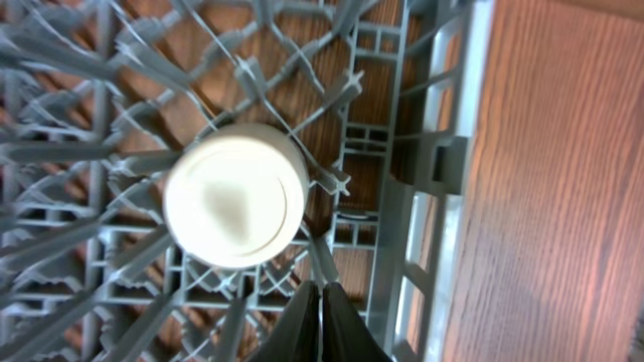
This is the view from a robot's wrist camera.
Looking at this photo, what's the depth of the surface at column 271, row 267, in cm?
24.3 cm.
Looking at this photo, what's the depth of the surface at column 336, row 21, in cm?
22.6 cm.
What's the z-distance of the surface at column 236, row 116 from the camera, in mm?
240 mm.
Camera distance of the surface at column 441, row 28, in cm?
20.1 cm.
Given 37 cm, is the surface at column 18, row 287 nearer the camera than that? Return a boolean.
True
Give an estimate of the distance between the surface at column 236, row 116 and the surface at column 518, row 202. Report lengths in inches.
9.5 in.
